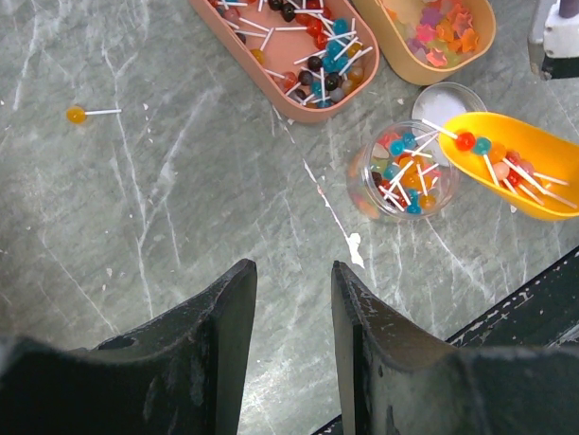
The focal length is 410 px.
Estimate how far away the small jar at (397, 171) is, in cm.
33.4
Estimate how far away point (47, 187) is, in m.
0.333
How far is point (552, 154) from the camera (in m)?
0.306
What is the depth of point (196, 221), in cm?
35.5
